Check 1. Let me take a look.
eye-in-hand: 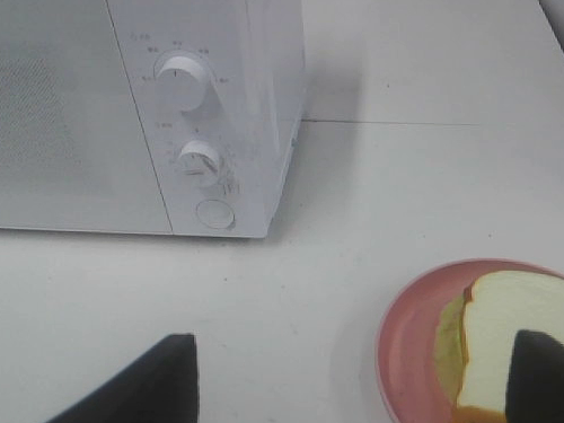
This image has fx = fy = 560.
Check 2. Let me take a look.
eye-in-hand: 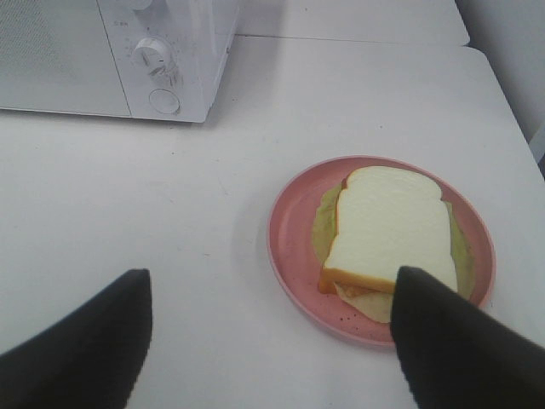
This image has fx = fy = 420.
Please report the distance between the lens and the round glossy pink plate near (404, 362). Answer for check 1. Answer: Roughly 0.448 metres from the viewpoint.
